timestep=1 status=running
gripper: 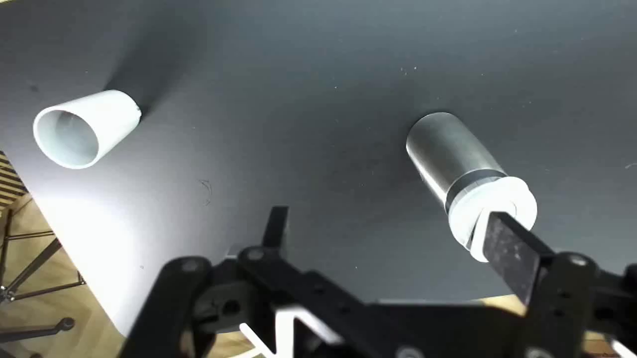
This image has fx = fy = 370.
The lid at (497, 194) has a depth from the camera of 36.6 centimeters.
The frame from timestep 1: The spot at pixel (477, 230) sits 38.3 centimeters from the camera.
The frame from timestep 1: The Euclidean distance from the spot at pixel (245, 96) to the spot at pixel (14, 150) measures 41.2 centimeters.
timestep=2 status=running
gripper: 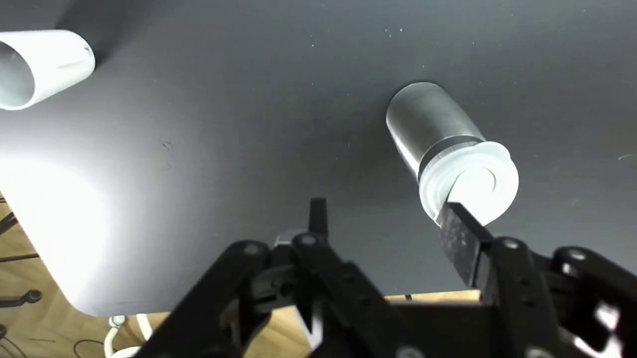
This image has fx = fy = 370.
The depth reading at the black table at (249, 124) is 56.6 centimeters.
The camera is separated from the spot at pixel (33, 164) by 61.2 centimeters.
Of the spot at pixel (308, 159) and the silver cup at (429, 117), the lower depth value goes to the silver cup at (429, 117).
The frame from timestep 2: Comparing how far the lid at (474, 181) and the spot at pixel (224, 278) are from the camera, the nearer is the spot at pixel (224, 278).
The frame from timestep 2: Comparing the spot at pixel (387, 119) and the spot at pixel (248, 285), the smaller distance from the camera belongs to the spot at pixel (248, 285).
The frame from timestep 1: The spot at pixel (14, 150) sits 62.0 centimeters from the camera.
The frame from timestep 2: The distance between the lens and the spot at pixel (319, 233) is 13.3 centimeters.
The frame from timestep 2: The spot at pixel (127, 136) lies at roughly 58.3 centimeters from the camera.
